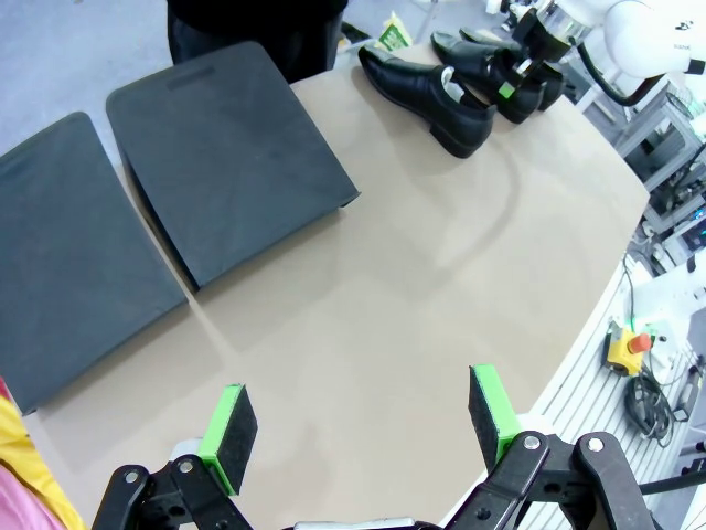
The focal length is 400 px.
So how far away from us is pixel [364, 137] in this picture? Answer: 58.9 centimetres
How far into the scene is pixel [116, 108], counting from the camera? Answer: 36.1 centimetres
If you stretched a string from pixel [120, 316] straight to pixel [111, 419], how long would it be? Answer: 11.9 centimetres
